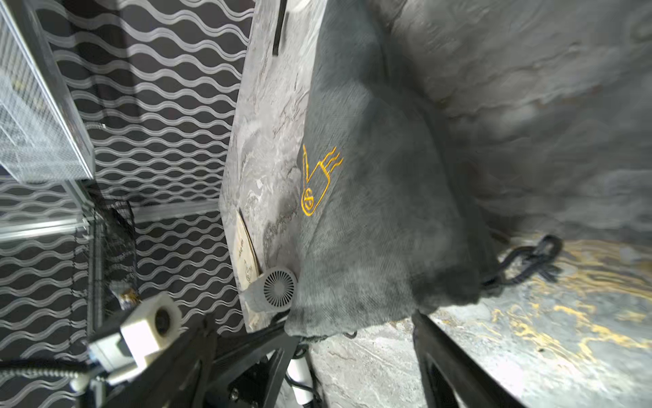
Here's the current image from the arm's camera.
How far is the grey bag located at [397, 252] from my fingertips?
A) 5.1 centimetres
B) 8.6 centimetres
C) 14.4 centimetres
A)
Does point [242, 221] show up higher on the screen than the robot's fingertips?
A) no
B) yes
B)
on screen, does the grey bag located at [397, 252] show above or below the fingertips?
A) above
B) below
A)
